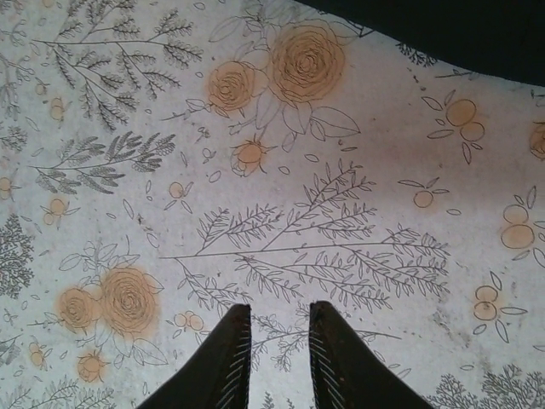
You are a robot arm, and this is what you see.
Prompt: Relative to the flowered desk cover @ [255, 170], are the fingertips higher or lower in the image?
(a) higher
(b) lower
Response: b

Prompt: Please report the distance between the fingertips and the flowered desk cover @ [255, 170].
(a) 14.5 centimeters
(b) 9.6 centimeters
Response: b

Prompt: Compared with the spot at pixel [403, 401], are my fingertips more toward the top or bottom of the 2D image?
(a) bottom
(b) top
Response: b

